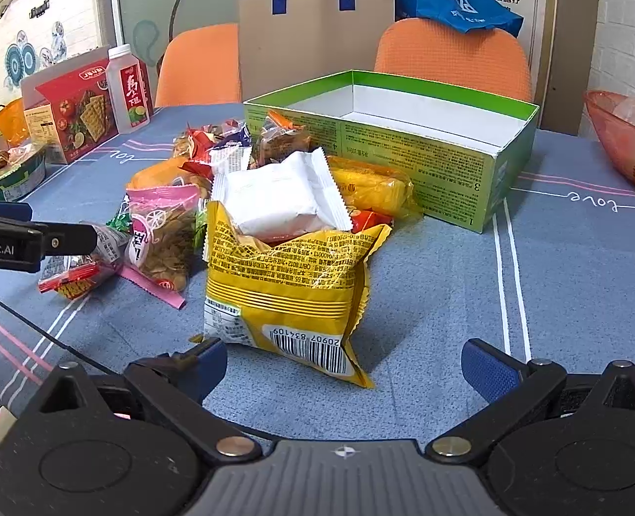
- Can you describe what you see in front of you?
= I see a pile of colourful snack packets on a table with a blue cloth, next to an open box, with chairs behind.
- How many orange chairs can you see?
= I can see two orange chairs.
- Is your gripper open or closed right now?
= It's open.
- Please report the distance between the lens and the surface at column 425, row 122. Give it in m. Just the number.
= 0.449
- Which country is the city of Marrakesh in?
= Morocco.
- Give me the direct distance from the green box at pixel column 444, row 166 to the white packet at pixel column 280, row 198. Give it in m. Just the number.
= 0.125
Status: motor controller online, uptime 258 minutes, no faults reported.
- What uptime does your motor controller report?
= The motor controller reports an uptime of 258 minutes.
